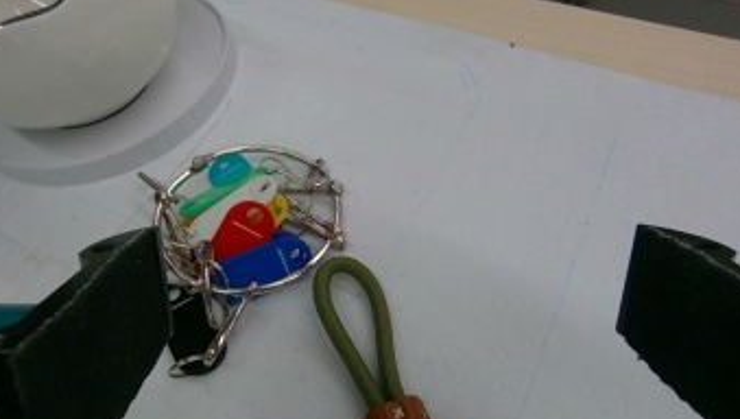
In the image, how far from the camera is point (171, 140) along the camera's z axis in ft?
0.854

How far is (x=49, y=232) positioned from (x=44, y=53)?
9.2 cm

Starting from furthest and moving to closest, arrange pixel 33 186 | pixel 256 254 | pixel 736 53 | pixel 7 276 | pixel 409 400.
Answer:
1. pixel 736 53
2. pixel 33 186
3. pixel 7 276
4. pixel 256 254
5. pixel 409 400

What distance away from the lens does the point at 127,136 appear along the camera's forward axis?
0.826 feet

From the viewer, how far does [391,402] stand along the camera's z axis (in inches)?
6.73

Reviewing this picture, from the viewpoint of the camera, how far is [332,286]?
8.29 inches

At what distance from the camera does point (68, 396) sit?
0.059 metres

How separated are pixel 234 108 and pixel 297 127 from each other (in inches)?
1.73

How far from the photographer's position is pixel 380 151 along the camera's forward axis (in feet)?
0.830

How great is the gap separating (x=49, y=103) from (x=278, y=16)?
16.4 centimetres

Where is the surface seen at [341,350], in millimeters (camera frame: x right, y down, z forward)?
(-11, 56, 185)

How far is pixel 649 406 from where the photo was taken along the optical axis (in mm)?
177

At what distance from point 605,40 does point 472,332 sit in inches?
8.86

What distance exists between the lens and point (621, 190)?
23.0 cm

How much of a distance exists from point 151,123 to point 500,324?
8.15 inches

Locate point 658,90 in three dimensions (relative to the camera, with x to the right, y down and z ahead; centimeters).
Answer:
(15.5, -6.4, 26.5)

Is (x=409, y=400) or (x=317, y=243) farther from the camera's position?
(x=317, y=243)

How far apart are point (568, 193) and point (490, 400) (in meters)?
0.107

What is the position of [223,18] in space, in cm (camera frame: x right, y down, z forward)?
(-10.3, -13.4, 33.0)

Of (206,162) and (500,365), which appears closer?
(500,365)

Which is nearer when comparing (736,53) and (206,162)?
(206,162)

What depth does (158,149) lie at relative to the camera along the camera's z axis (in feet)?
0.845

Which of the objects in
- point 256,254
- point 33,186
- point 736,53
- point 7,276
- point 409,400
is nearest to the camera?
point 409,400
